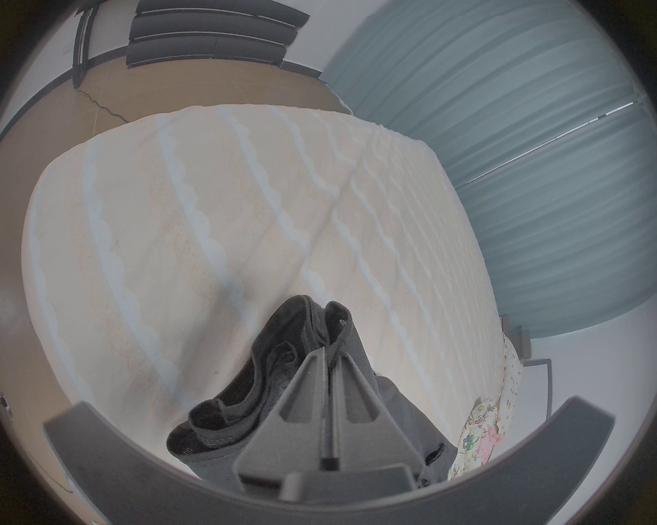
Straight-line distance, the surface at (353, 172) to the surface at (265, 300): 0.240 m.
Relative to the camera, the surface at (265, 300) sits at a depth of 0.144 m.
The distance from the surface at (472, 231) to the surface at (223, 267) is 1.290 m.
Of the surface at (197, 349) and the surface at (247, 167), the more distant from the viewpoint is the surface at (247, 167).
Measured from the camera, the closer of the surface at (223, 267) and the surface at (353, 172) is the surface at (223, 267).
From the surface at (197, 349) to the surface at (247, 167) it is 0.172 m.
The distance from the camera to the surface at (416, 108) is 1.059 m.
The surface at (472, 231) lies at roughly 0.923 m from the camera.
